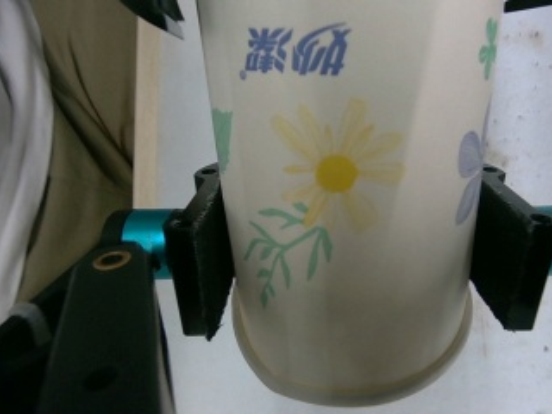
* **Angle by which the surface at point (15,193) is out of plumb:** 41°
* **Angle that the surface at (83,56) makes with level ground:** 13°
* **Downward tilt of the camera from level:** 83°
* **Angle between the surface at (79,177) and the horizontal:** 53°
